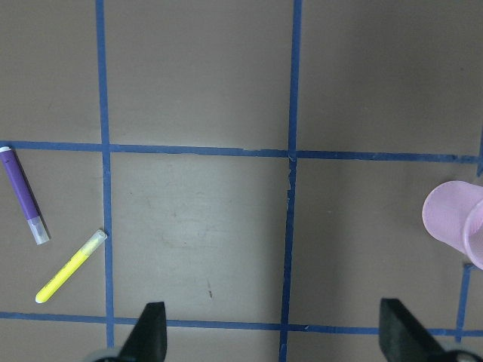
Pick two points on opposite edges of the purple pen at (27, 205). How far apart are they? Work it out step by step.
Physical size ~ 13.2 cm
Edge pixels: (3, 147), (43, 242)
Size in the image = sqrt((43 - 3)**2 + (242 - 147)**2) = 103 px
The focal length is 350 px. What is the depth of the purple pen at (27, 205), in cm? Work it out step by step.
Depth = focal length * physical size / size in the image = 350 * 13.2 / 103 = 44.9 cm
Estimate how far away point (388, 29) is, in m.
0.424
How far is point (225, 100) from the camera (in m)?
0.439
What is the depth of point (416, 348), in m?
0.114
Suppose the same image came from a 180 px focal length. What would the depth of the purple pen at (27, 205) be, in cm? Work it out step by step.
Depth = focal length * physical size / size in the image = 180 * 13.2 / 103 = 23.1 cm
